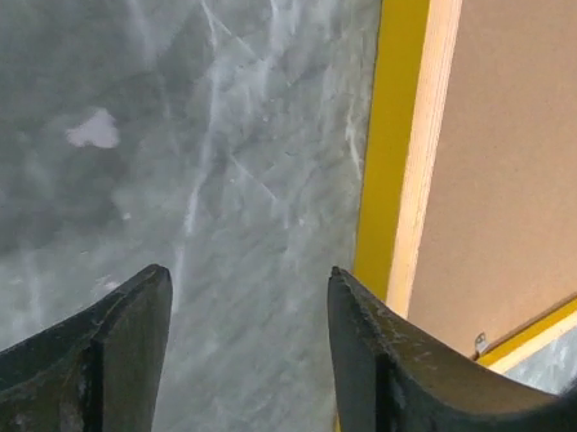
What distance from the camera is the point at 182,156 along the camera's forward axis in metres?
0.159

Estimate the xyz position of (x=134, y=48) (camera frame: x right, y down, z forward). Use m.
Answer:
(-0.038, -0.042, 0.137)

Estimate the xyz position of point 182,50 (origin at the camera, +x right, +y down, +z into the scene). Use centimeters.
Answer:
(-2.8, -4.3, 14.5)

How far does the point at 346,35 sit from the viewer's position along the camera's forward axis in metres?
0.175

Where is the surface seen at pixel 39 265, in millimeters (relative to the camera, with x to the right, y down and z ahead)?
(-67, 13, 148)

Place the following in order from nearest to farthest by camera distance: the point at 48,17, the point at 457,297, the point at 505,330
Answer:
the point at 48,17 → the point at 457,297 → the point at 505,330

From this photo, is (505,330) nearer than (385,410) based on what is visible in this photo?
No

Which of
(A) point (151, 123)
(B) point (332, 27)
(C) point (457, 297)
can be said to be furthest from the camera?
(C) point (457, 297)

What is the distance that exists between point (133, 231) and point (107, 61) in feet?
0.163

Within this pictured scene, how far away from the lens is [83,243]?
15.2 centimetres

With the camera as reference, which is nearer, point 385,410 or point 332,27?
point 385,410

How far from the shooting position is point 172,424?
0.681 ft

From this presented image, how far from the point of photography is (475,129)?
0.722 ft

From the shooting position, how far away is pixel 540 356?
41.0cm

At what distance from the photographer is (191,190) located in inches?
6.53

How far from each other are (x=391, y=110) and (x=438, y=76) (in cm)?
1.8

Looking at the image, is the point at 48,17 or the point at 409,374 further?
the point at 48,17

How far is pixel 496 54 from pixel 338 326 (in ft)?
0.421

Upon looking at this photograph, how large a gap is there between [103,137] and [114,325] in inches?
2.28

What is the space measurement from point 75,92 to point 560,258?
287 mm

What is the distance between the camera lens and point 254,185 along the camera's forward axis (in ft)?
0.589

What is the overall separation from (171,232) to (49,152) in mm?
45

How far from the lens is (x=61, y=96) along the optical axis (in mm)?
131
